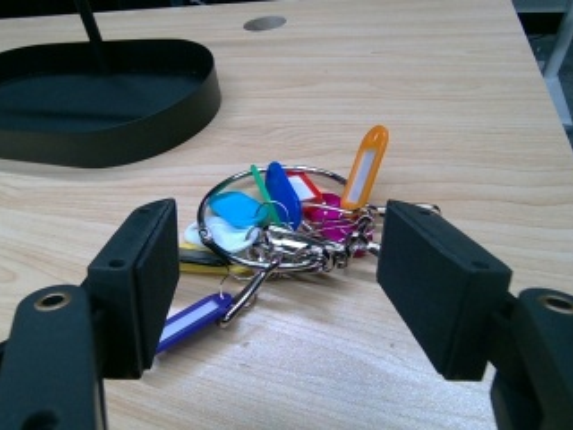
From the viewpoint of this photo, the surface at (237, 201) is 21.3 cm away.
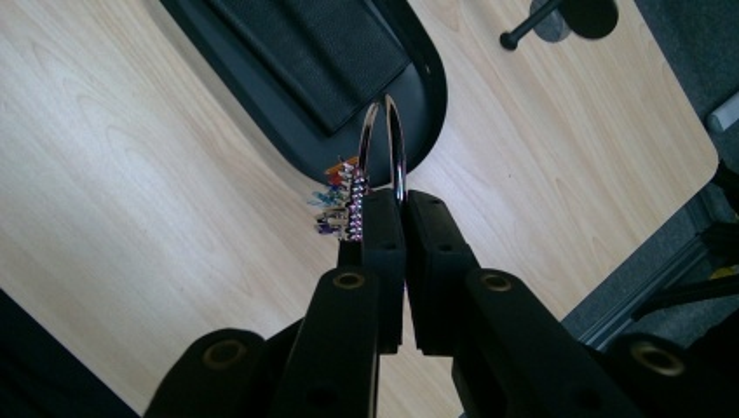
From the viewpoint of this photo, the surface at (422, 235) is 8.7 cm away.
